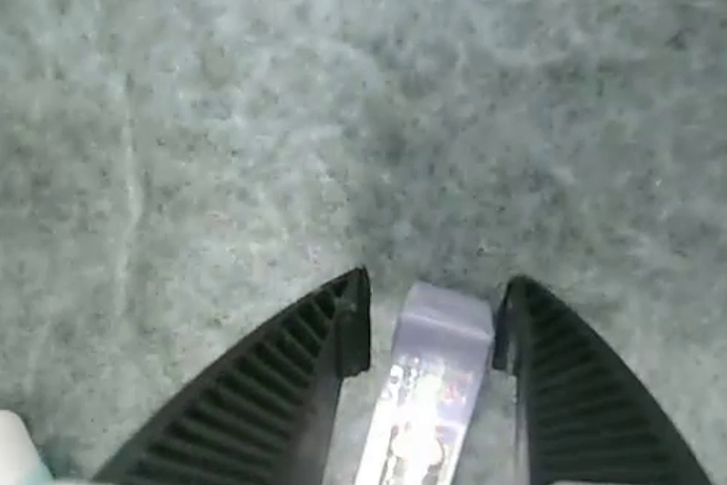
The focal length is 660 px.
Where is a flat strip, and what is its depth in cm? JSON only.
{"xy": [417, 421], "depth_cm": 11.8}
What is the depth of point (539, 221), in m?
0.119
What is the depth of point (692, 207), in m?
0.115
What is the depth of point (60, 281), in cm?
13.6
